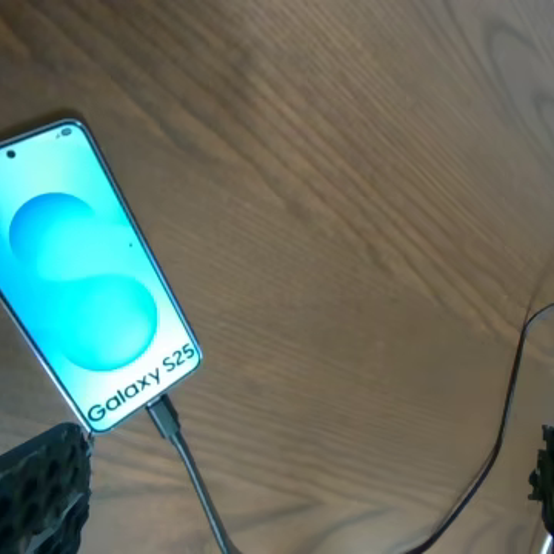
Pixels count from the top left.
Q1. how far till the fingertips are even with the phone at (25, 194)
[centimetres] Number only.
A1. 14.5

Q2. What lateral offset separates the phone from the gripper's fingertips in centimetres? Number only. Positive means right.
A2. -12.8

